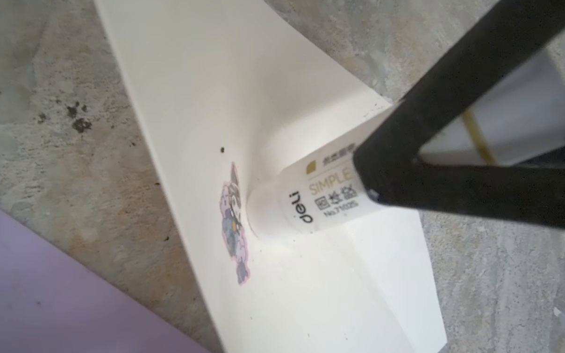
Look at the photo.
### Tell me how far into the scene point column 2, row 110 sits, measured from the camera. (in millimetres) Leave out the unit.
102

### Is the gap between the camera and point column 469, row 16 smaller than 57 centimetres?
yep

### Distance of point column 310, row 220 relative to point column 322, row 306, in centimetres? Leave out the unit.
5.3

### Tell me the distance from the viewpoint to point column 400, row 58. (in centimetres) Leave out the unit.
20.8

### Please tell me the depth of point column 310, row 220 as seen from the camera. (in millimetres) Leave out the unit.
108

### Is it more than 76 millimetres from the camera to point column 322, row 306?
yep

